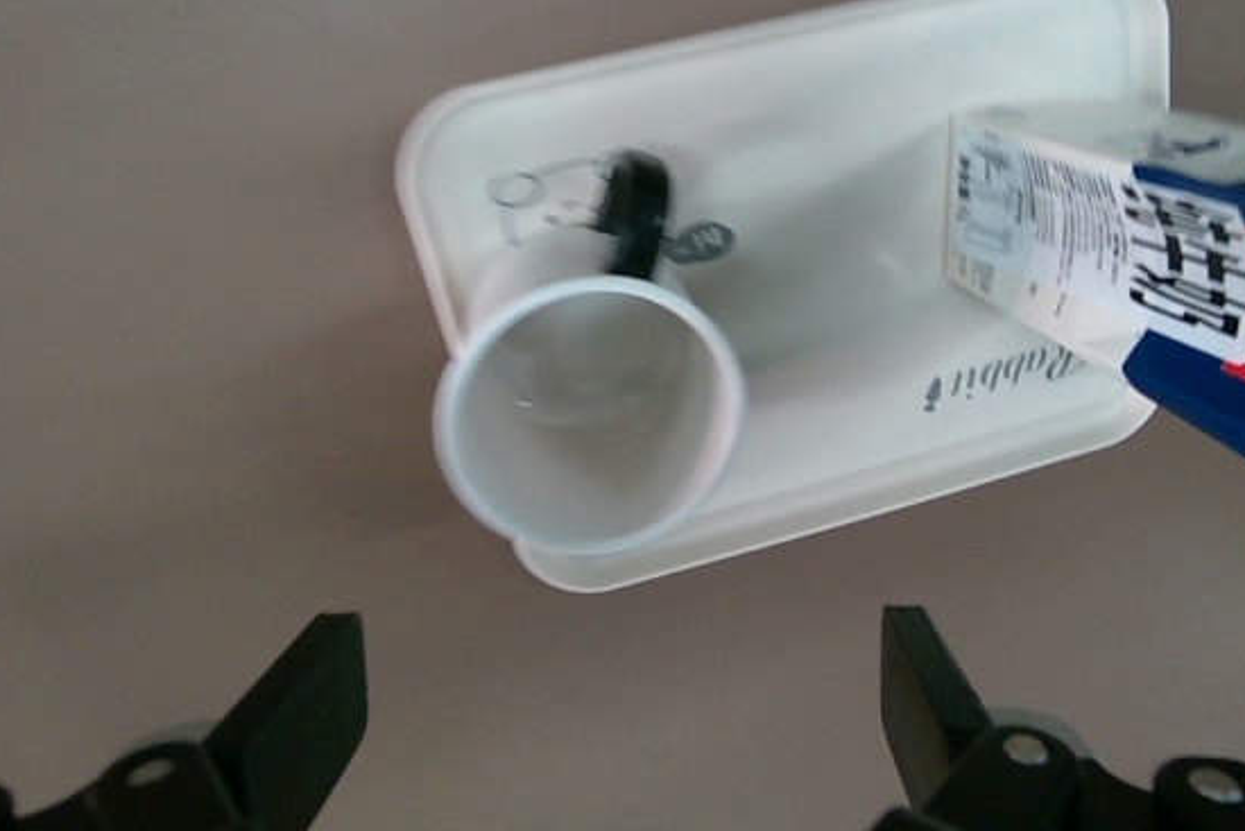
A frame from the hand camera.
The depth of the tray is 346 mm.
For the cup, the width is 89 mm.
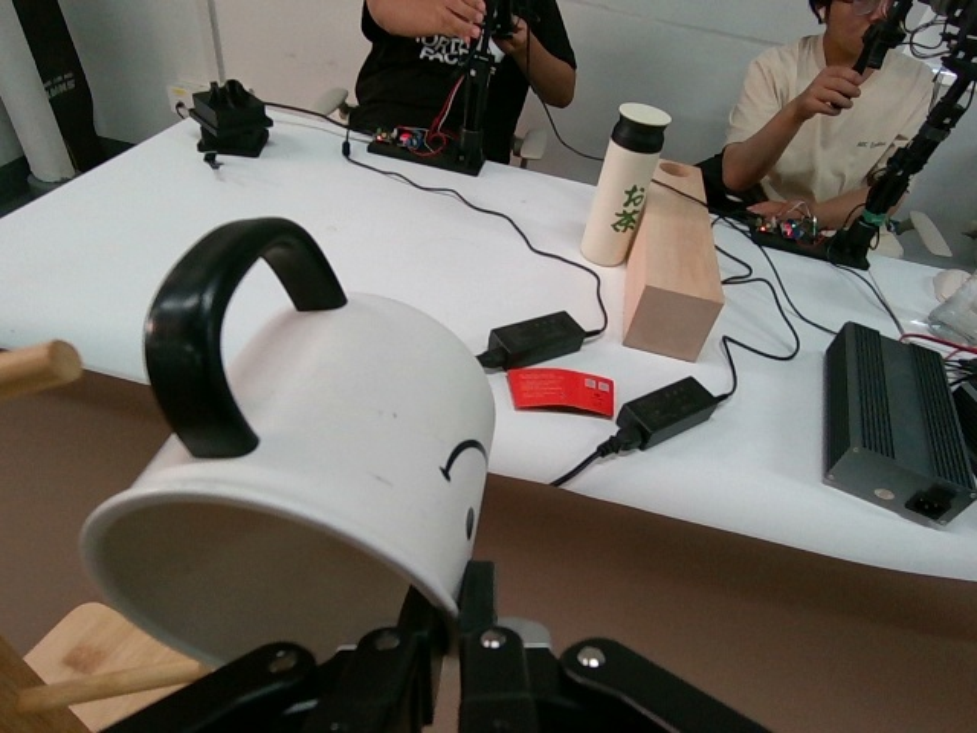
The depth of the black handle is 101 mm.
